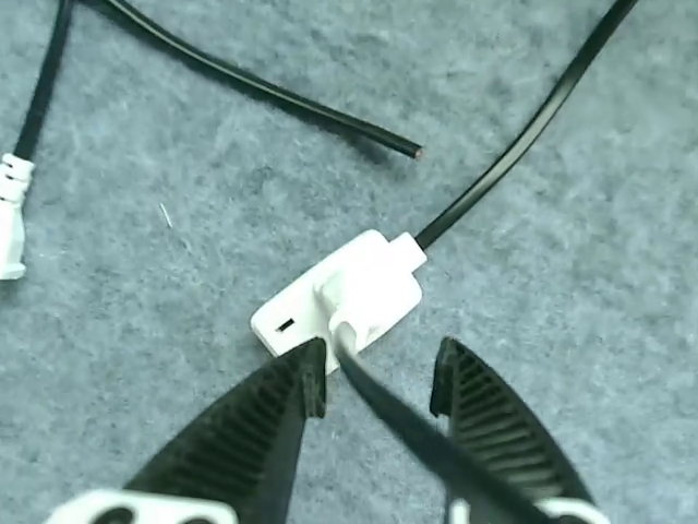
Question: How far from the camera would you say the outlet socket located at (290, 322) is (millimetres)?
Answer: 153 mm.

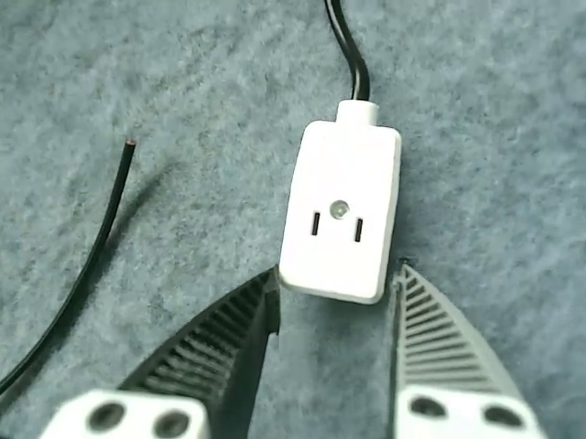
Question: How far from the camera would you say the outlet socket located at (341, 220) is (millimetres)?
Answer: 111 mm.

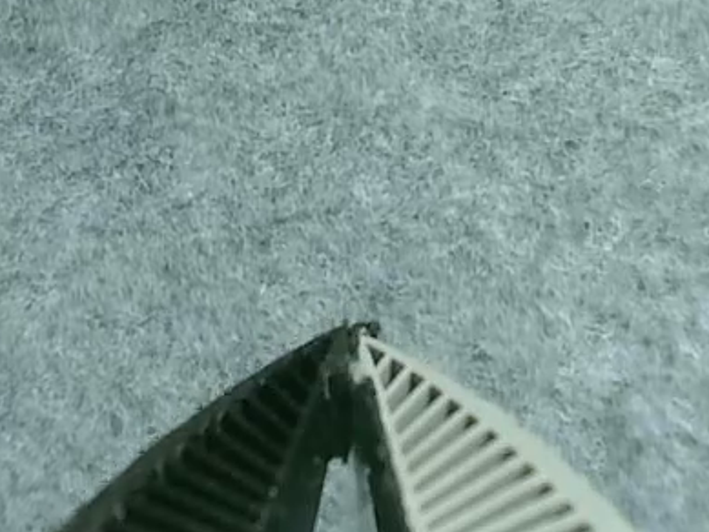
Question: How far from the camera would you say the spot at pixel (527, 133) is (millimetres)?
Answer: 194 mm.

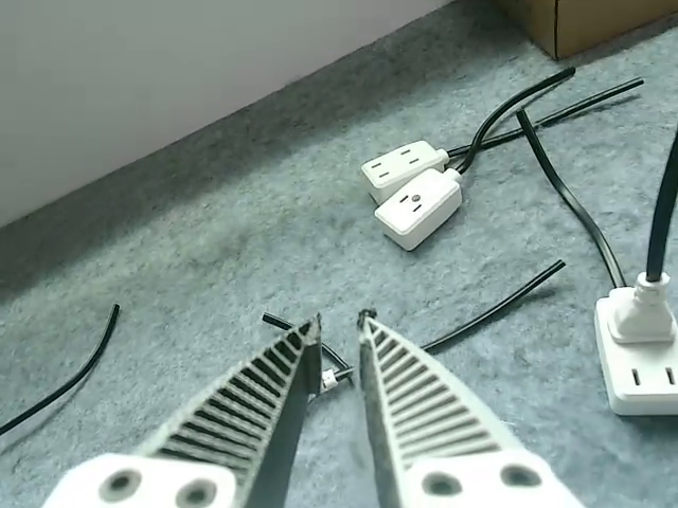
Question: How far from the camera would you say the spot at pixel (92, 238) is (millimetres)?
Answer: 418 mm.

